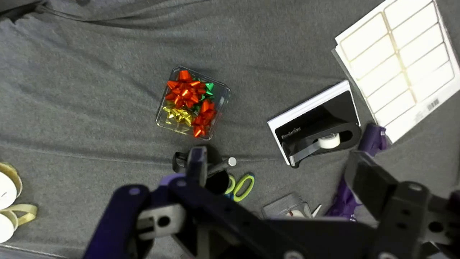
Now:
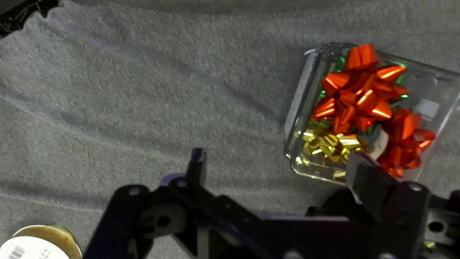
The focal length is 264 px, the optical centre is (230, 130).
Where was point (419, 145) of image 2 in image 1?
[209, 115]
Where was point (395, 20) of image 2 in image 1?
[223, 56]
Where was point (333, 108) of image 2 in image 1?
[172, 96]
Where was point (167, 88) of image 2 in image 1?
[94, 76]
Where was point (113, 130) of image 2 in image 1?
[55, 98]
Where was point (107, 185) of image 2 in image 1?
[46, 134]
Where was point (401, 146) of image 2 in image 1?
[202, 115]
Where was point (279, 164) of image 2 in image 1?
[163, 128]
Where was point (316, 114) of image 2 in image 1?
[168, 98]
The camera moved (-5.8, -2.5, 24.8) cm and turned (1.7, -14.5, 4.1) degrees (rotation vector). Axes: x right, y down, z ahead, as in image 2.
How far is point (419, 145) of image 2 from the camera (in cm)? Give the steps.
Match in image 1: (209, 115)
Lens distortion: small
Corrected for the turn = (209, 115) rotated by (-1.7, 14.5, -4.1) degrees = (275, 122)
Shift in x = 275 − 419 = -144 px
Pixels from centre = 275 − 230 = 45 px
Depth = (focal length × move right − pixels from centre × move ahead) / shift = (264 × (-5.8) − 45 × 24.8) / (-144) = (-1531.2 − 1116) / (-144) = -2647.2 / (-144) = 18.4 cm
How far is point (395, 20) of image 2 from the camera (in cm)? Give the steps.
Match in image 1: (223, 56)
Lens distortion: small
Corrected for the turn = (223, 56) rotated by (-1.7, 14.5, -4.1) degrees = (285, 61)
Shift in x = 285 − 395 = -110 px
Pixels from centre = 285 − 230 = 55 px
Depth = (focal length × move right − pixels from centre × move ahead) / shift = (264 × (-5.8) − 55 × 24.8) / (-110) = (-1531.2 − 1364) / (-110) = -2895.2 / (-110) = 26.3 cm
